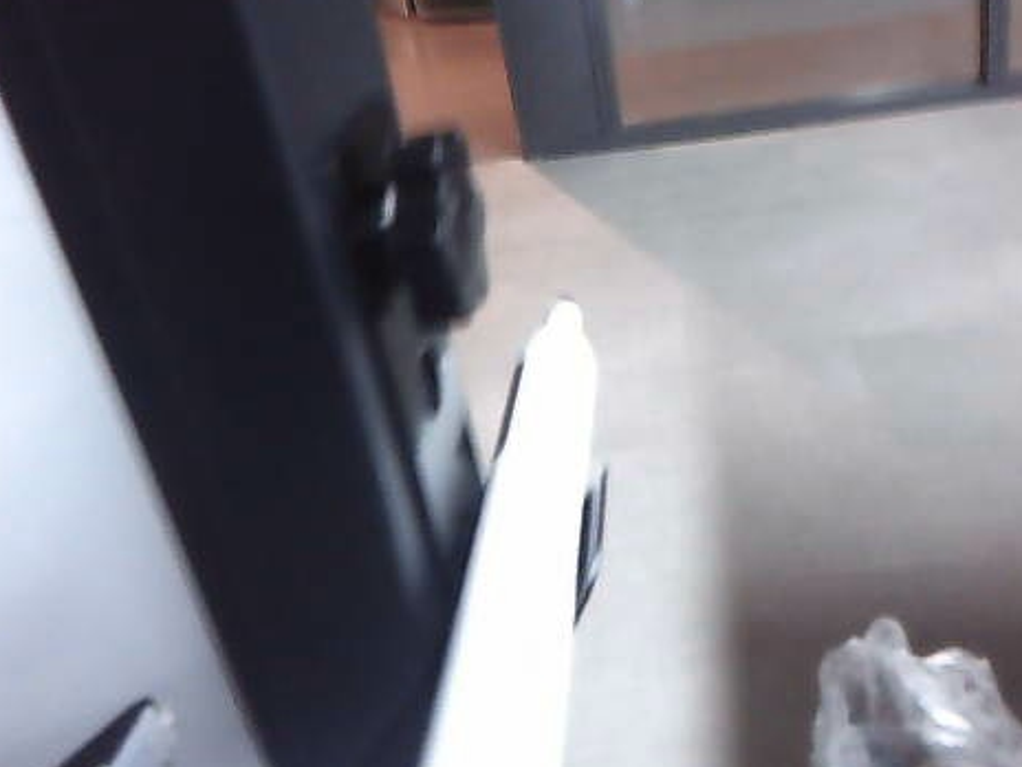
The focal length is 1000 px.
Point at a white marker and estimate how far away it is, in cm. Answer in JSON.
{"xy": [518, 609], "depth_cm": 12.4}
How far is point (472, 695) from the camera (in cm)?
11.3
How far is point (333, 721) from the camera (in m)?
0.137
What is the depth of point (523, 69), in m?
2.601
